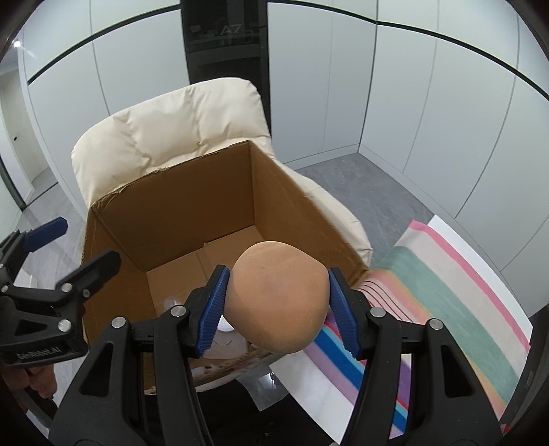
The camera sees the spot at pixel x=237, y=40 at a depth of 66.6 cm.
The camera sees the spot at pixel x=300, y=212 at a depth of 28.1 cm.
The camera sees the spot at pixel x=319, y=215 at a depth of 24.0 cm.
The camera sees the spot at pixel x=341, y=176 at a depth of 131.3 cm.
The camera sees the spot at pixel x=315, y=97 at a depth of 104.4 cm.
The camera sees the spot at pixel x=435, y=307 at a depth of 29.5 cm.
